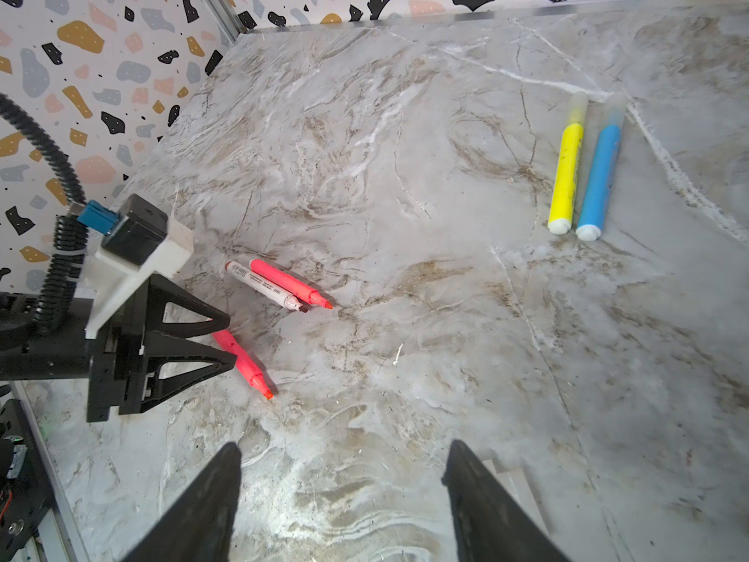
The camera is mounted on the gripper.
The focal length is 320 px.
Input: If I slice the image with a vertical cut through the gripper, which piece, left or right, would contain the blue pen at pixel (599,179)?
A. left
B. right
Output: B.
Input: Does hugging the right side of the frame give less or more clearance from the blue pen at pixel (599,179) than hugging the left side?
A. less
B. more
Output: A.
